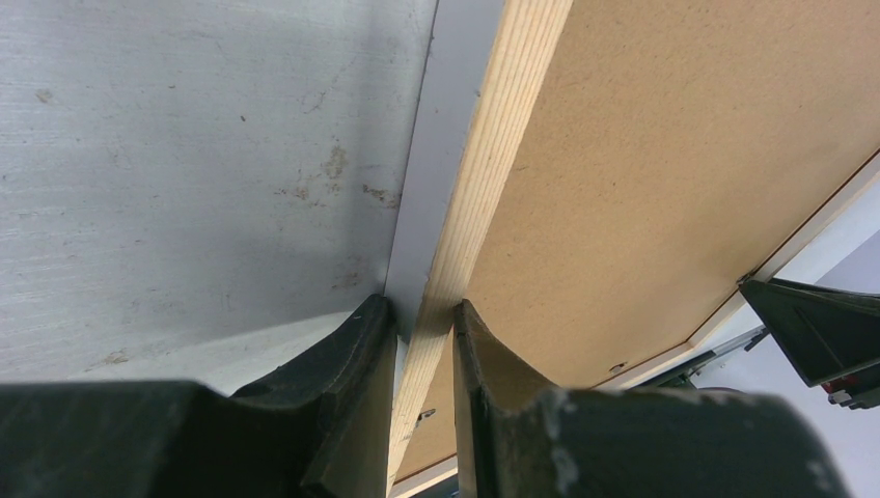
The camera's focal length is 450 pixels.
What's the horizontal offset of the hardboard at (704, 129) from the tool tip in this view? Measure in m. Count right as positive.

+0.101

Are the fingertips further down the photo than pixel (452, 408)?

no

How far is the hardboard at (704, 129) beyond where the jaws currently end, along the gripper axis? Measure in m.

0.057

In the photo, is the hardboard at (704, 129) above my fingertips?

yes

